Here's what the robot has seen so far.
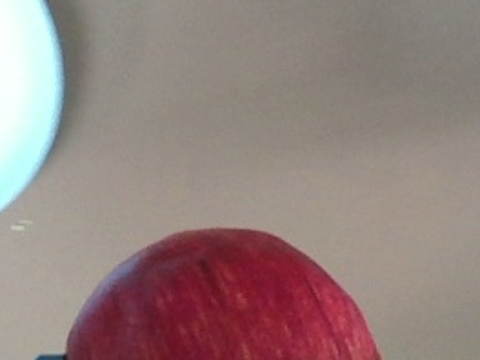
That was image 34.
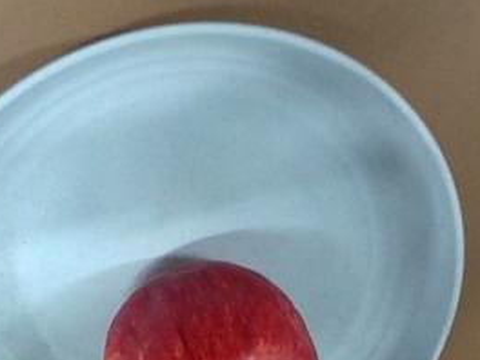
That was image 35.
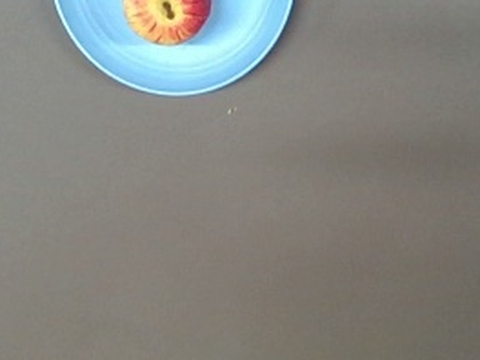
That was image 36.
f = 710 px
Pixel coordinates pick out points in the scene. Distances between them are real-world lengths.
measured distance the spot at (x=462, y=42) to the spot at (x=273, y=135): 18 cm
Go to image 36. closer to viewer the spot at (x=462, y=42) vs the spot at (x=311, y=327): The spot at (x=462, y=42)
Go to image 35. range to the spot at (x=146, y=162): 25 cm
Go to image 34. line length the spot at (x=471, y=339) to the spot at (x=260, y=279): 41 cm
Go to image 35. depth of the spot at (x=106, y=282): 26 cm
